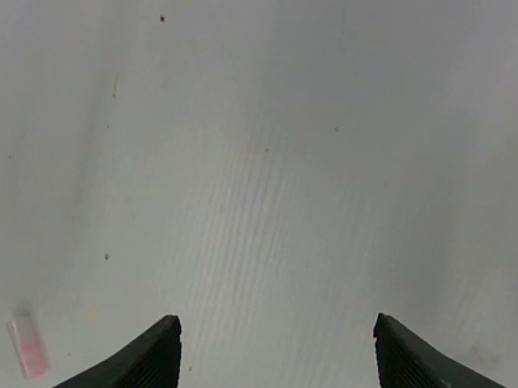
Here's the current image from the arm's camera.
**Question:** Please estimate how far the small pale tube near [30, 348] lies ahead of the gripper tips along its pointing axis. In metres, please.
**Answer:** About 0.085 metres.

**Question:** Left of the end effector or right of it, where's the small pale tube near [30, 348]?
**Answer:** Left.

